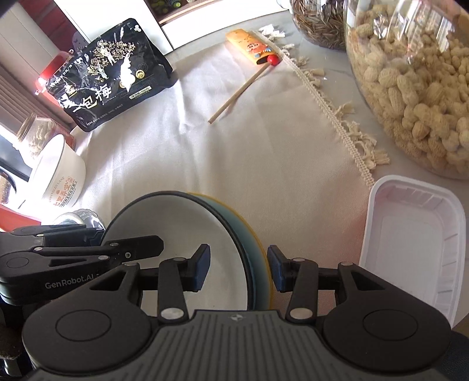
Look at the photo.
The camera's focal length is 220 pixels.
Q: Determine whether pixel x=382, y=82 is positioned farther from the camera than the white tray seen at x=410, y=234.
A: No.
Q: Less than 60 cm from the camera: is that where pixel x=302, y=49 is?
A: Yes.
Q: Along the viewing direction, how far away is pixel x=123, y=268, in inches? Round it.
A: 3 in.
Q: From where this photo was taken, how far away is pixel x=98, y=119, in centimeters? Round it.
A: 37 cm.
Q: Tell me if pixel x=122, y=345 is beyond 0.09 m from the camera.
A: No.
